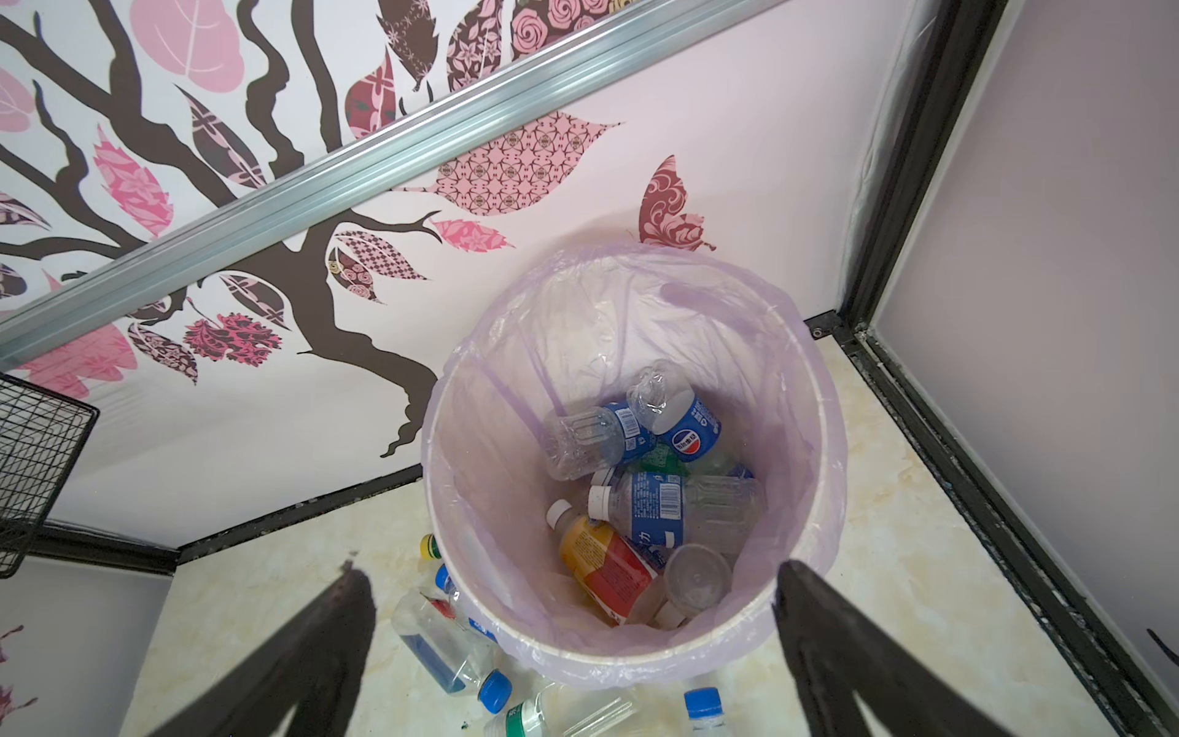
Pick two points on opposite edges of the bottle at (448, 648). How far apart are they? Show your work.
Actual span ~ 17.5 cm
Endpoints: (399, 602), (505, 702)
Span in the image = sqrt((505 - 399)**2 + (702 - 602)**2) = 146 px
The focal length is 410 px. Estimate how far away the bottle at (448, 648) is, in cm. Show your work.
Distance = focal length * actual span / span in the image = 410 * 17.5 / 146 = 49.1 cm
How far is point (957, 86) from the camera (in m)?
0.348
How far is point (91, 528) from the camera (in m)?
0.643
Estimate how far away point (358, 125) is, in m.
0.317
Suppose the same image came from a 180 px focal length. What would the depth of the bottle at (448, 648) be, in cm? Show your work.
Distance = focal length * actual span / span in the image = 180 * 17.5 / 146 = 21.6 cm
